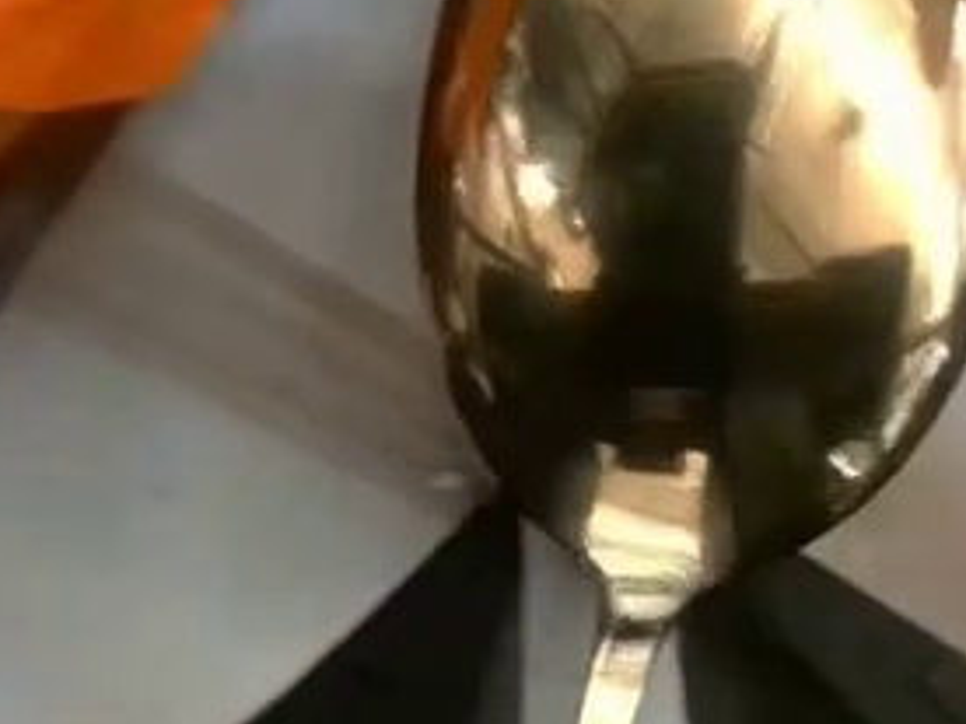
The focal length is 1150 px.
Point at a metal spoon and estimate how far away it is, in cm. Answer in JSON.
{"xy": [715, 155], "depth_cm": 7.7}
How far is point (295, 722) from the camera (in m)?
0.065
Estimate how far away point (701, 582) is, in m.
0.092
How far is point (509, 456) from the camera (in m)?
0.088
